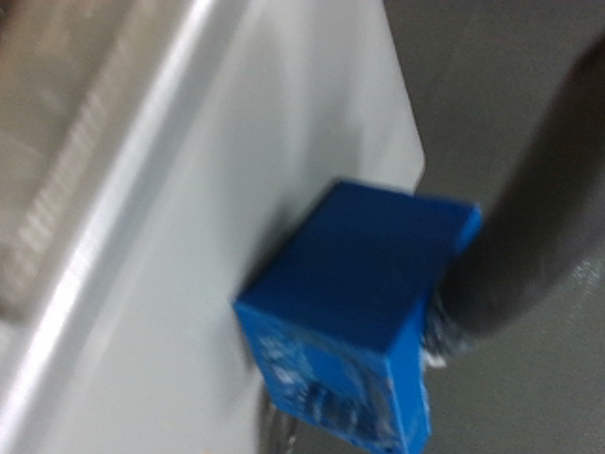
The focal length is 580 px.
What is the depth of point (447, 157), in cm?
42.4
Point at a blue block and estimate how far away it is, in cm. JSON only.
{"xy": [358, 313], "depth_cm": 12.2}
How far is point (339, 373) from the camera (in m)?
0.129
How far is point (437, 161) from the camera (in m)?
0.425
